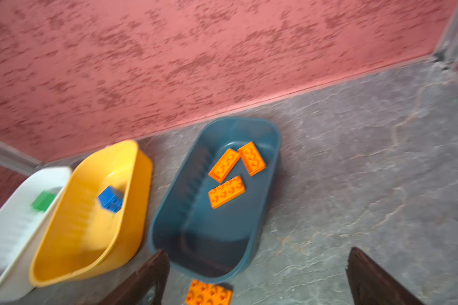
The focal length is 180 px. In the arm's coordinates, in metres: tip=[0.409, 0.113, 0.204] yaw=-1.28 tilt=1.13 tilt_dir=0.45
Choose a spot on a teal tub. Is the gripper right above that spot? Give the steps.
Teal tub: pixel (223, 232)
Going straight down, the gripper lands at: (297, 284)
Error right in the picture ≈ -0.110 m
Error up in the picture ≈ 0.069 m
Picture right, in the arm's axes = (cos(yaw), sin(yaw)) = (cos(-1.28), sin(-1.28)) = (0.287, -0.958)
Picture up, in the arm's axes = (-sin(yaw), cos(yaw)) = (0.958, 0.287)
Move = error right × picture right + error up × picture up = -0.110 × (0.287, -0.958) + 0.069 × (0.958, 0.287) = (0.035, 0.125) m
Goal = tip + move = (0.409, 0.113) + (0.035, 0.125) = (0.444, 0.238) m
Distance to move = √(0.035² + 0.125²) = 0.130 m
Lined up (within 0.02 m)? 0.130 ≥ 0.02, so no
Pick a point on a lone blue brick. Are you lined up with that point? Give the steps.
Lone blue brick: pixel (111, 199)
Going straight down, the gripper lands at: (297, 284)
Error right in the picture ≈ -0.344 m
Error up in the picture ≈ 0.138 m
Picture right, in the arm's axes = (cos(yaw), sin(yaw)) = (cos(-1.28), sin(-1.28)) = (0.287, -0.958)
Picture up, in the arm's axes = (-sin(yaw), cos(yaw)) = (0.958, 0.287)
Move = error right × picture right + error up × picture up = -0.344 × (0.287, -0.958) + 0.138 × (0.958, 0.287) = (0.033, 0.369) m
Goal = tip + move = (0.409, 0.113) + (0.033, 0.369) = (0.442, 0.482) m
Distance to move = √(0.033² + 0.369²) = 0.370 m
Lined up (within 0.02 m)? 0.370 ≥ 0.02, so no
